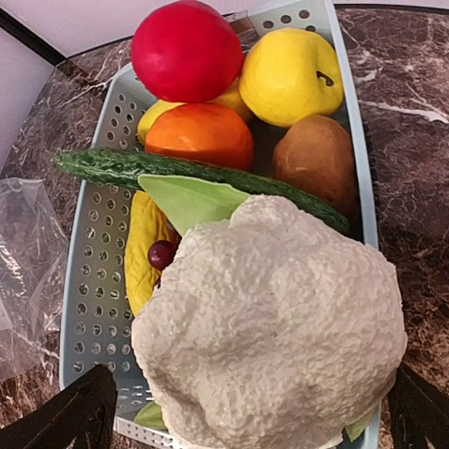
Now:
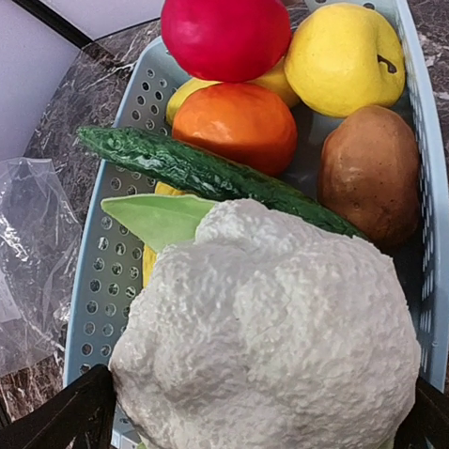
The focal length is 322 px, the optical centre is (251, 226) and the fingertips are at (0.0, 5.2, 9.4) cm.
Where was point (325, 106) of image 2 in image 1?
[274, 118]
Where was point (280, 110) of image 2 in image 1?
[237, 124]
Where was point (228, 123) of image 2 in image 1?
[192, 137]
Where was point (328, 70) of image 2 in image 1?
[274, 88]
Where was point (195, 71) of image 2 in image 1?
[162, 95]
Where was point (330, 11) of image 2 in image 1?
[275, 37]
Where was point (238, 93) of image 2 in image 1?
[200, 112]
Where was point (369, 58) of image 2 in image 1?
[309, 75]
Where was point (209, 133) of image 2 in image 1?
[177, 147]
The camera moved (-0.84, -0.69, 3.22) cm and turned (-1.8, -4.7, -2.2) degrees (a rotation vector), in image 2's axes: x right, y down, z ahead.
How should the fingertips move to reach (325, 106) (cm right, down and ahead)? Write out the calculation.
Match in image 1: (274, 118)
Lens distortion: too large to triangulate
Depth ≈ 17.9 cm
Right of the camera ≈ 4.4 cm
Down from the camera ≈ -7.1 cm
Offset = (right, down, depth) - fingertips = (4.4, -7.1, 17.9) - (0.0, 5.2, 9.4) = (4.4, -12.3, 8.5) cm
Between the fingers? no
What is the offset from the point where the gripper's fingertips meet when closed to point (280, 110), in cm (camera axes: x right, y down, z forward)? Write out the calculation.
Match in image 1: (237, 124)
Lens distortion: too large to triangulate
Depth ≈ 18.8 cm
Right of the camera ≈ 1.8 cm
Down from the camera ≈ -7.1 cm
Offset = (right, down, depth) - fingertips = (1.8, -7.1, 18.8) - (0.0, 5.2, 9.4) = (1.8, -12.3, 9.4) cm
Between the fingers? no
